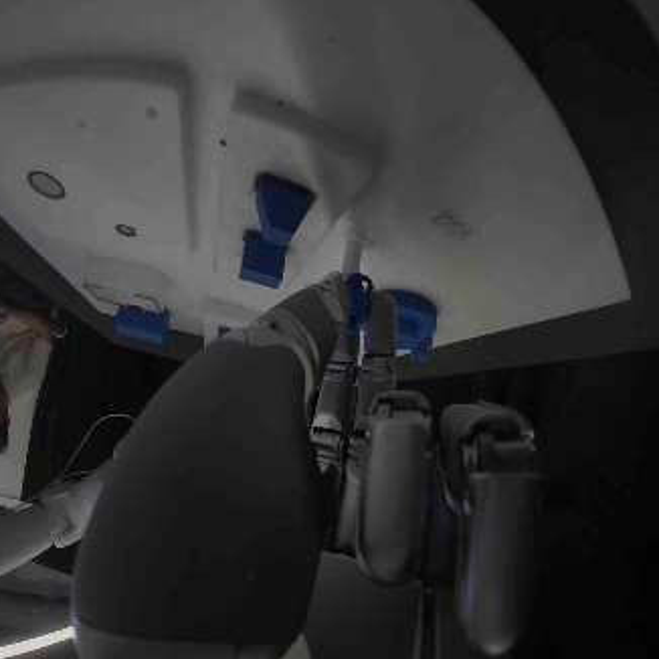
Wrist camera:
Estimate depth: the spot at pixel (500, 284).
Roughly 155mm.
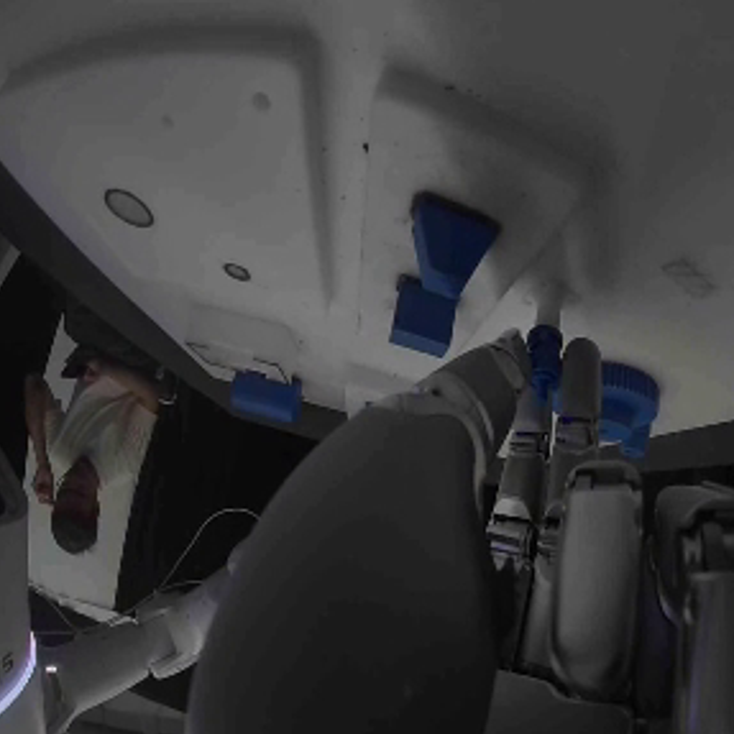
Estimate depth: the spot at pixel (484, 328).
Roughly 156mm.
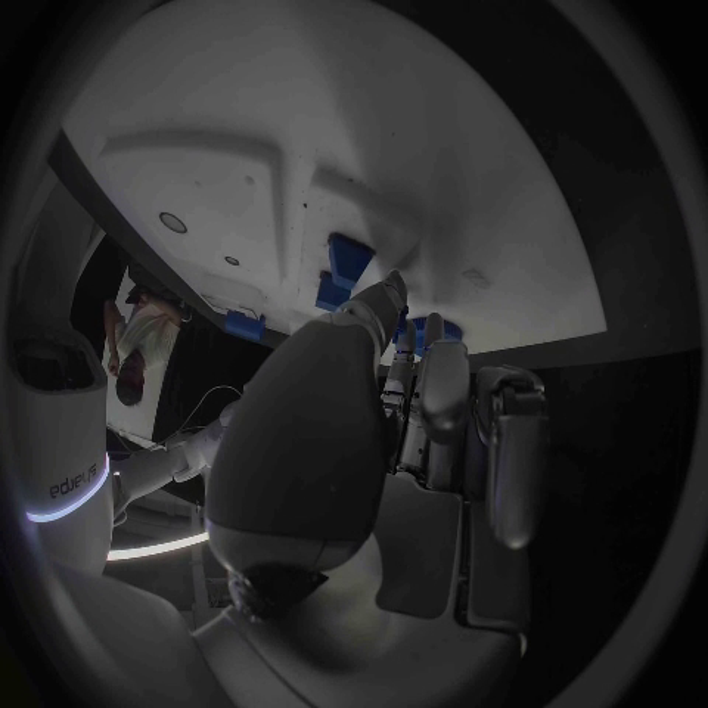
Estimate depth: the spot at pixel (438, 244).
Roughly 93mm.
